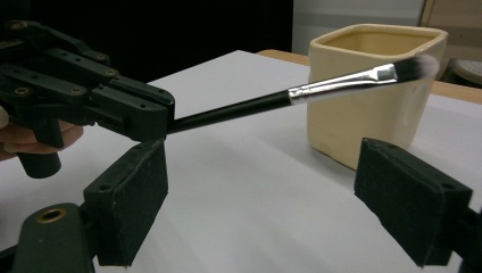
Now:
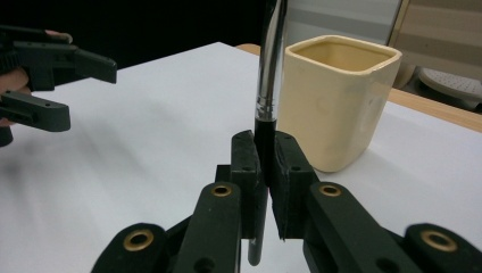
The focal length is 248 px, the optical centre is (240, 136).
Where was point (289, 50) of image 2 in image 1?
[315, 42]
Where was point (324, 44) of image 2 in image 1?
[353, 35]
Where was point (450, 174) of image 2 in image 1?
out of view
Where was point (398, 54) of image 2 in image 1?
[443, 33]
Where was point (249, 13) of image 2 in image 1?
[266, 21]
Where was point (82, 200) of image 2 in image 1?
hidden
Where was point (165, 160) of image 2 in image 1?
[191, 169]
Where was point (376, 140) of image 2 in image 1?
[420, 135]
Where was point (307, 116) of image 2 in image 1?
[341, 111]
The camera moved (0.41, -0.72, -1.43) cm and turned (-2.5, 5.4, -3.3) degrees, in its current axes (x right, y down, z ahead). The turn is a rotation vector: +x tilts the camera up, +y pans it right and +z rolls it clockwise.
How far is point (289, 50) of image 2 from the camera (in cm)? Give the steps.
In image 1: (315, 42)
Lens distortion: small
With the camera's turn undone = (315, 42) rotated by (2.5, -5.4, 3.3) degrees = (297, 36)
Parallax in y = 36 - 50 = -14 px
Pixels from centre = 36 - 136 = -100 px
Depth = (focal length × move down - pixels from centre × move ahead) / parallax = (248 × (-0.72) - (-100) × (-1.43)) / (-14) = (-178.56 - 143) / (-14) = -321.56 / (-14) = 23.0 cm
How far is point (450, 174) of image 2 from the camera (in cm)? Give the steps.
In image 1: out of view, so can't triangulate
Depth ≈ 24.3 cm
